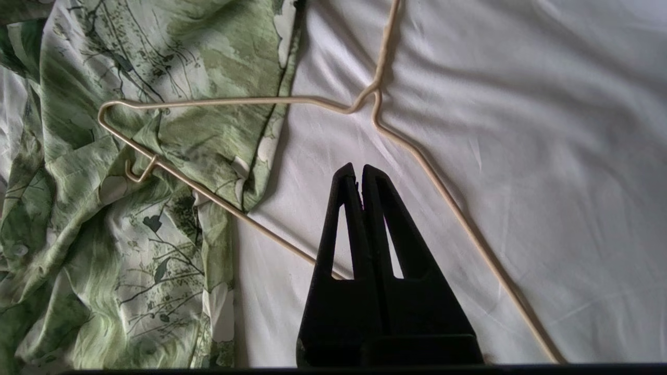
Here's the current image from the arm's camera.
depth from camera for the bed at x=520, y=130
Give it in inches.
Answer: ~7.4 in
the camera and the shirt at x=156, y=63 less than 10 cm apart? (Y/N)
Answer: N
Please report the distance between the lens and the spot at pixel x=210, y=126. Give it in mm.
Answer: ~246 mm
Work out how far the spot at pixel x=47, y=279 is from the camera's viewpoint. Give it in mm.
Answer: ~299 mm
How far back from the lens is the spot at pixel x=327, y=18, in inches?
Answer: ~8.3 in
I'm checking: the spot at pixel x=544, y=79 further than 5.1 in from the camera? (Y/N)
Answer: Y
